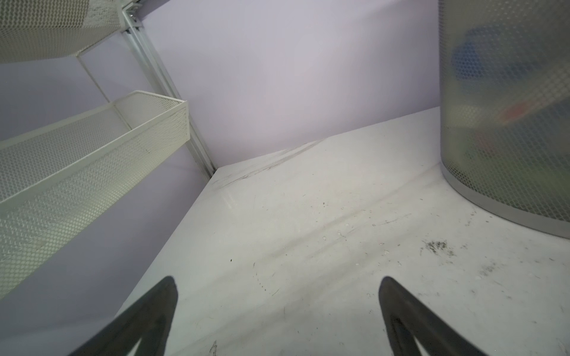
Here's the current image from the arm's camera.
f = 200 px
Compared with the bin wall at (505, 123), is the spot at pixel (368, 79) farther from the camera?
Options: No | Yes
Yes
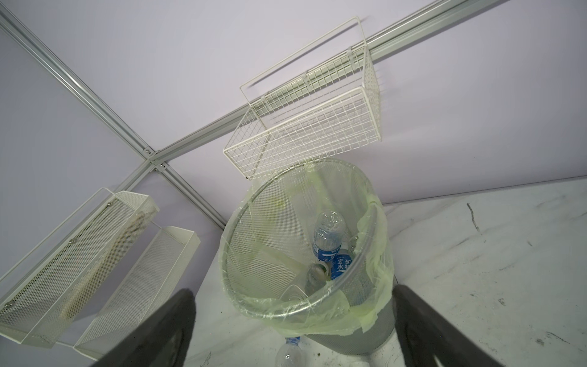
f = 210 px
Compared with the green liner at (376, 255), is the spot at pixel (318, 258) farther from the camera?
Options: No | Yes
Yes
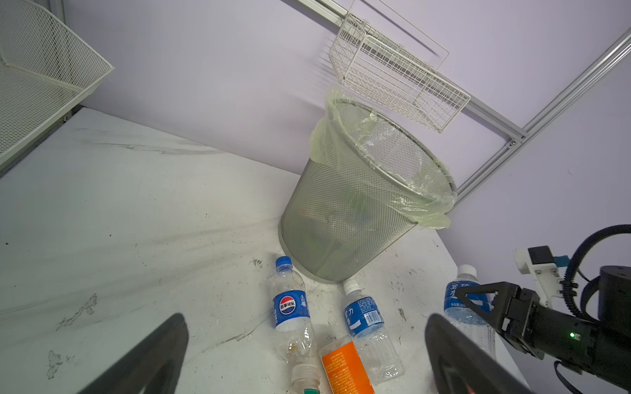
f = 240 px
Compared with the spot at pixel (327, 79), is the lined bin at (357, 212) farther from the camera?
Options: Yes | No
No
